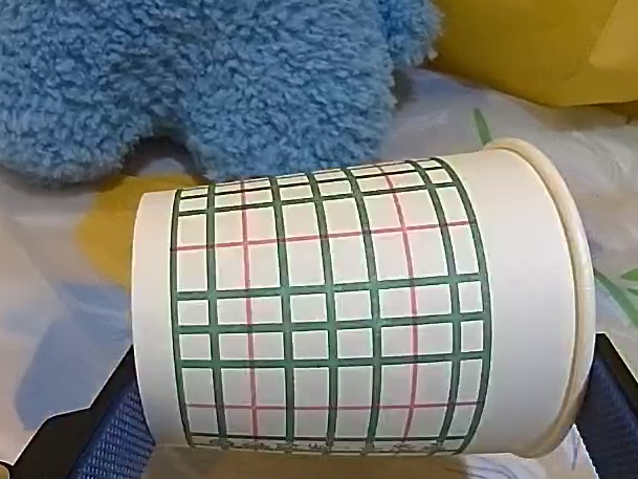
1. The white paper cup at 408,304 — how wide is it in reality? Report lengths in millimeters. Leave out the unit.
53
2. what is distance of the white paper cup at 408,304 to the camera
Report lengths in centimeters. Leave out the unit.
10.1
